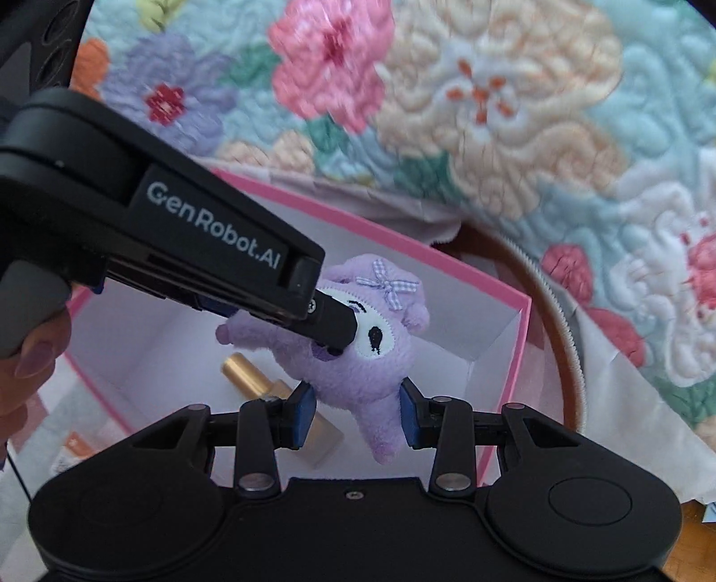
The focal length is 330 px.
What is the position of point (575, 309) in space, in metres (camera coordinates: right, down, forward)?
(0.150, -0.001, 0.190)

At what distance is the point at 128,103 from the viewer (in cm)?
23.6

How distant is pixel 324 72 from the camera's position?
0.728 ft

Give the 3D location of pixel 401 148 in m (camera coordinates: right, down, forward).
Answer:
(0.033, -0.112, 0.211)

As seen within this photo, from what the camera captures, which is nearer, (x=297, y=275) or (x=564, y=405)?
(x=297, y=275)

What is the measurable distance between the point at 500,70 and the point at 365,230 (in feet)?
0.480

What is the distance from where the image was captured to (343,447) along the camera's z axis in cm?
23.2

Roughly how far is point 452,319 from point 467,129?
150mm

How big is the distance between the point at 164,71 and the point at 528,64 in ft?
1.016

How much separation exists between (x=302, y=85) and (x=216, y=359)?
25.5 cm

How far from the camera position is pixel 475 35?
0.376 feet

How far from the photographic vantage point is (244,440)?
0.071m

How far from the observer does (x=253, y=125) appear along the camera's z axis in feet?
0.894

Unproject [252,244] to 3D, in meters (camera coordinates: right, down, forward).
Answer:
(-0.019, -0.013, 0.061)

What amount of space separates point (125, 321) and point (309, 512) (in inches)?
10.39

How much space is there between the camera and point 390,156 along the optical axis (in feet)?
0.740

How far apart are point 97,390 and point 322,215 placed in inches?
7.85

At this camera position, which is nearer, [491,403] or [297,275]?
[297,275]

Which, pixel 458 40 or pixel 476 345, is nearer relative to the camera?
pixel 458 40

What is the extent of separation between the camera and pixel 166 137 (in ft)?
0.885

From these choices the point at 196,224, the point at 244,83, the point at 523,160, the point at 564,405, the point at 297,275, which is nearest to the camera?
the point at 196,224

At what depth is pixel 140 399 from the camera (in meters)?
0.246

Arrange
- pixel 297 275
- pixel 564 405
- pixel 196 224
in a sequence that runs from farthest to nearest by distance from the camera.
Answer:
1. pixel 564 405
2. pixel 297 275
3. pixel 196 224
